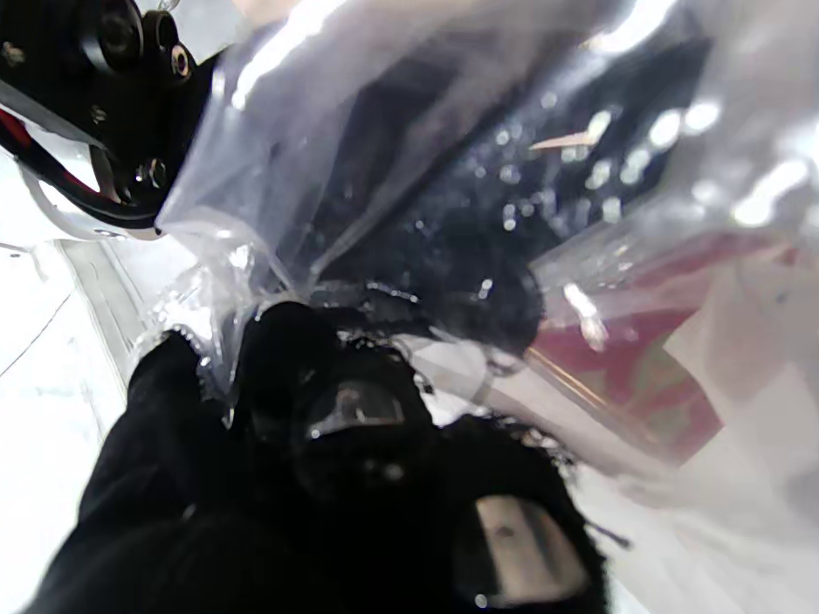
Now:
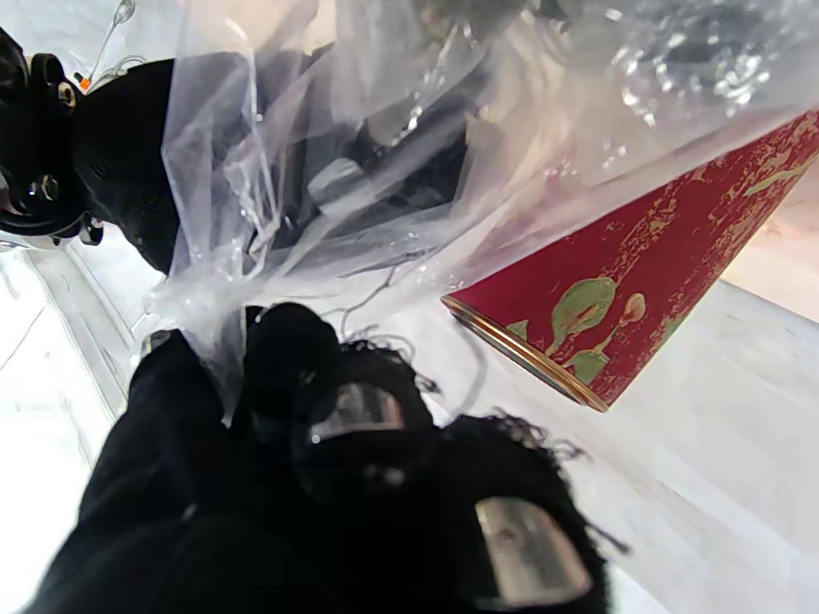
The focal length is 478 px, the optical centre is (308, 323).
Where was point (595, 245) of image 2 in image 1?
moved
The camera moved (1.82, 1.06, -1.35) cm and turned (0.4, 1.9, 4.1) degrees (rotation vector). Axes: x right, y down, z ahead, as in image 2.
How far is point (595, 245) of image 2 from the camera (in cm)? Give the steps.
In image 1: it moved, so can't triangulate
Depth by eye ≈ 20.1 cm
